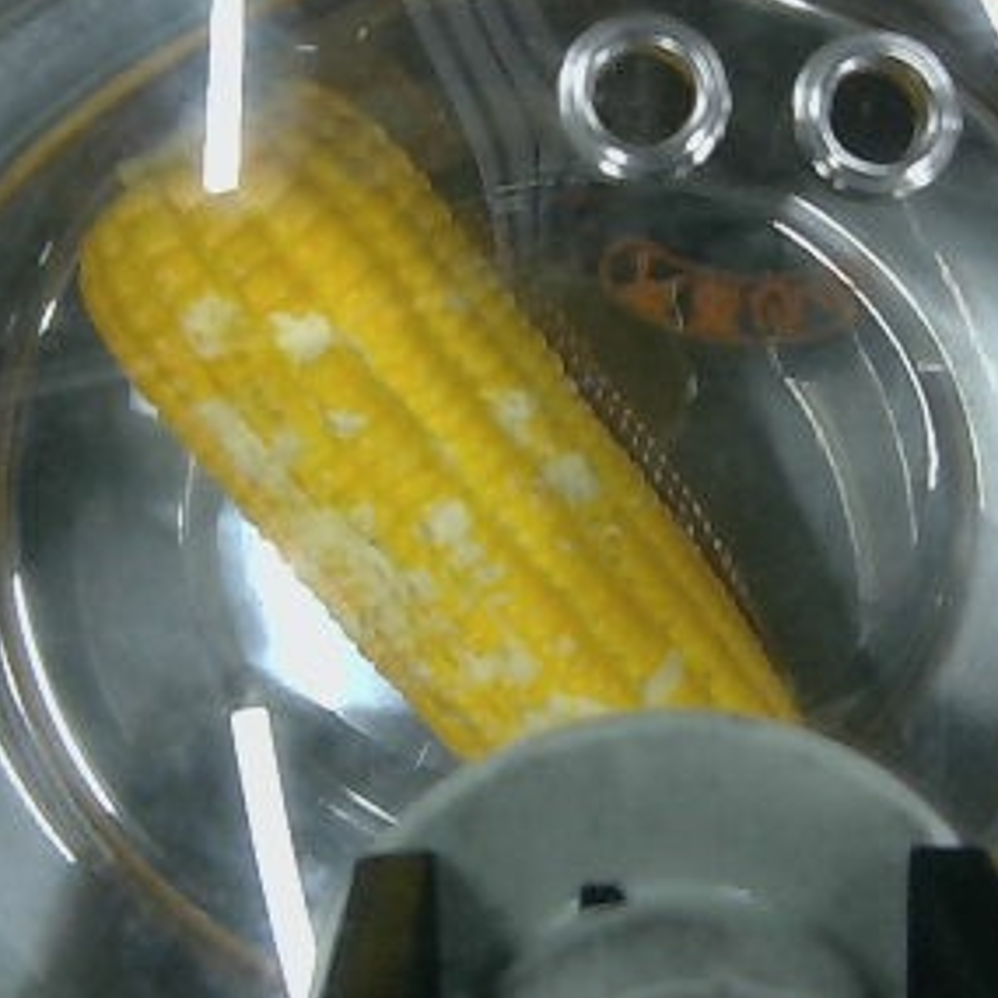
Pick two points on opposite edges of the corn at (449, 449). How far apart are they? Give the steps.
True span ≈ 4.6 cm
Edges: (292, 566), (562, 366)
Span in pixels = sqrt((562 - 292)^2 + (566 - 366)^2) = 336 px
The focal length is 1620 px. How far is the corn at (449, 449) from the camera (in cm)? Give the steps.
Depth = focal length * true span / span in pixels = 1620 * 4.6 / 336 = 22.2 cm
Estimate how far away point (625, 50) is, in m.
0.226
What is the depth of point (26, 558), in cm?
25.3
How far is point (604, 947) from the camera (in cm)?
14.1
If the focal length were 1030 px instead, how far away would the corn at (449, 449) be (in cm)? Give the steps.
Depth = focal length * true span / span in pixels = 1030 * 4.6 / 336 = 14.1 cm
